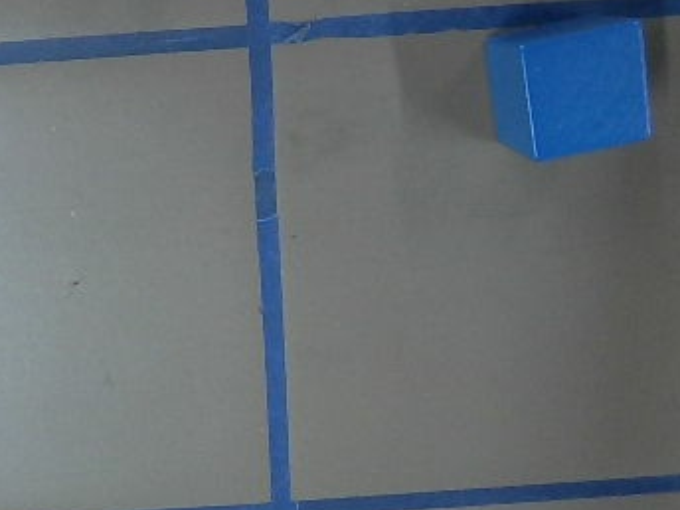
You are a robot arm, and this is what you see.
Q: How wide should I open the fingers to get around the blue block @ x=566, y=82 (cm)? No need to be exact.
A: 6
